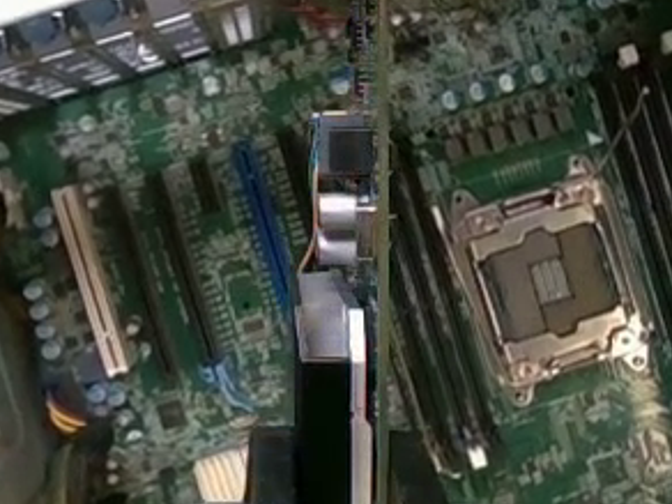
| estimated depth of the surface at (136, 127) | 401 mm |
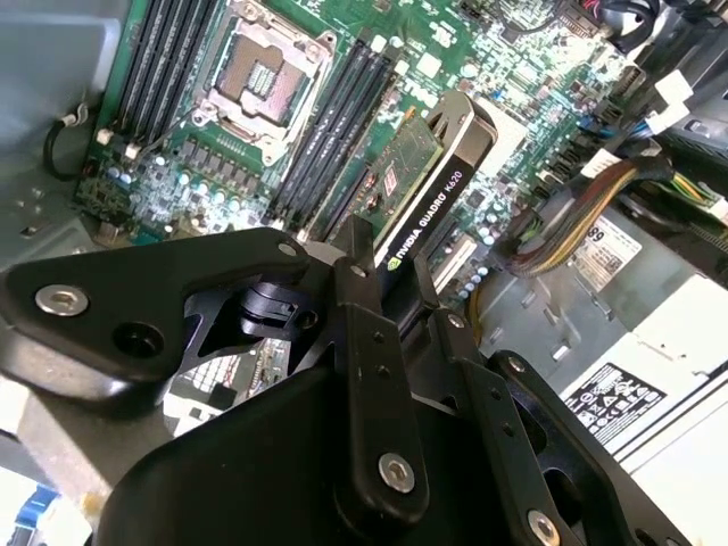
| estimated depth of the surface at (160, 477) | 55 mm |
